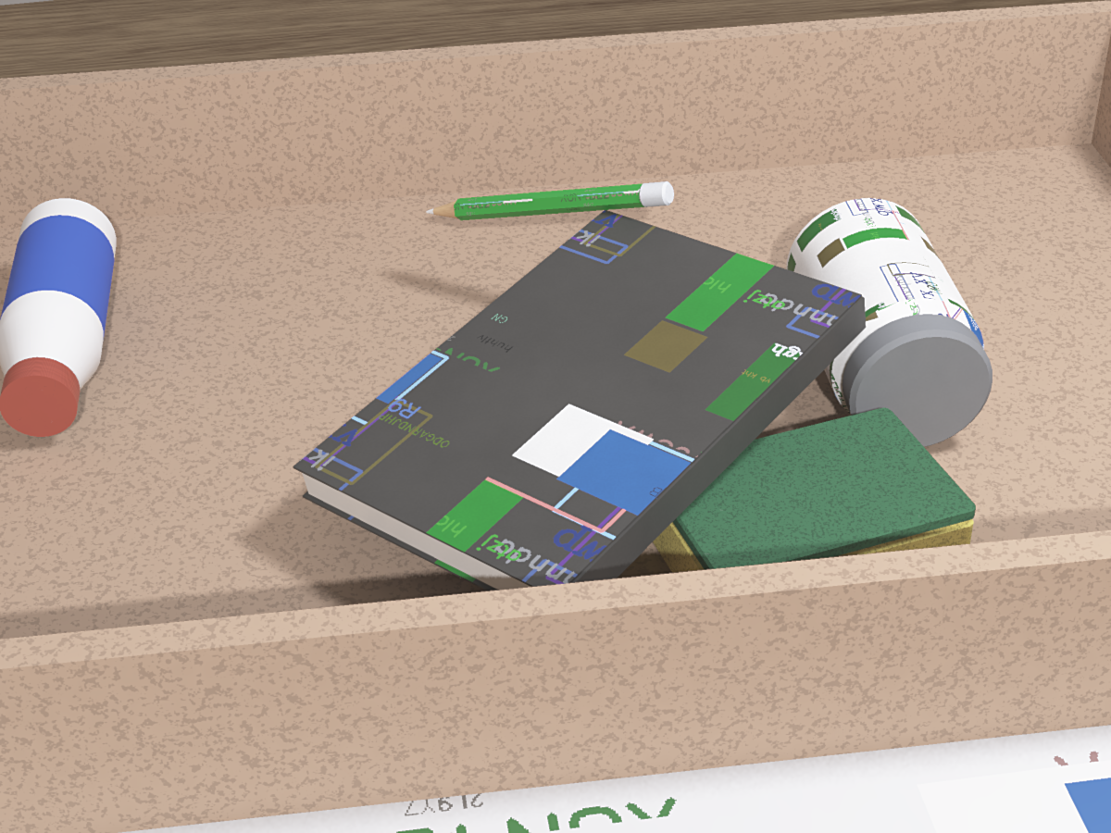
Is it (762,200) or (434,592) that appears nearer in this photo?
(434,592)

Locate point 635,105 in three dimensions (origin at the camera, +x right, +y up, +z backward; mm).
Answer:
(39, 152, -870)

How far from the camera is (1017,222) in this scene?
85.3 cm

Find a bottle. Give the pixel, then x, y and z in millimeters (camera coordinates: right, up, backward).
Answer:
(55,314), at (-204, 42, -729)

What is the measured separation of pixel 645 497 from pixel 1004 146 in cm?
39.3

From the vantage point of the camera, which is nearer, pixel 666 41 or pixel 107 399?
pixel 107 399

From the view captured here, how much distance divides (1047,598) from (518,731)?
0.558ft

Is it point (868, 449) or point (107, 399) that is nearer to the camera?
point (868, 449)

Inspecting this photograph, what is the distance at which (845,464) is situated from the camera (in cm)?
65.7

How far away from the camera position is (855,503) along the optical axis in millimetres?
639

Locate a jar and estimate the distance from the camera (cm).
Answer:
(905, 319), 68.2 cm

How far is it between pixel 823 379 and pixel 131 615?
300 mm

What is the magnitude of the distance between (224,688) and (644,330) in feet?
0.755

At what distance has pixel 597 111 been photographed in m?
0.869

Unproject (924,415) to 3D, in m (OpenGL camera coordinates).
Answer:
(0.144, 0.001, -0.697)

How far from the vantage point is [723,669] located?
21.92 inches

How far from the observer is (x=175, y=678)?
0.530 metres

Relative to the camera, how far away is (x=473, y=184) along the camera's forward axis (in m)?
0.884

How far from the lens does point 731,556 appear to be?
0.617 m
